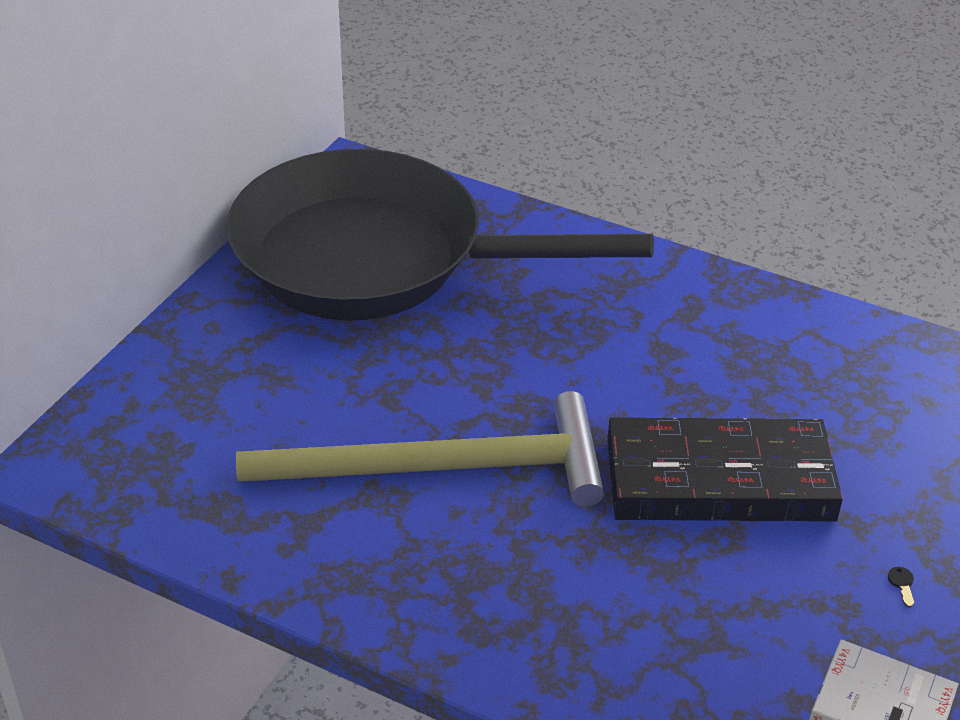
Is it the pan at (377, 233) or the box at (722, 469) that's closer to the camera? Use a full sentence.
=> Of the pan at (377, 233) and the box at (722, 469), nearest the camera position is the box.
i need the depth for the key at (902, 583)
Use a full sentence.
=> Along the camera's viewing axis, the key at (902, 583) is 1.20 meters out.
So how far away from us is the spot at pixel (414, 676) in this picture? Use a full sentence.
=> In this image, the depth of the spot at pixel (414, 676) is roughly 1.13 meters.
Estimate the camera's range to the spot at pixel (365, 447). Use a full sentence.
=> From the lens, the spot at pixel (365, 447) is about 1.27 meters away.
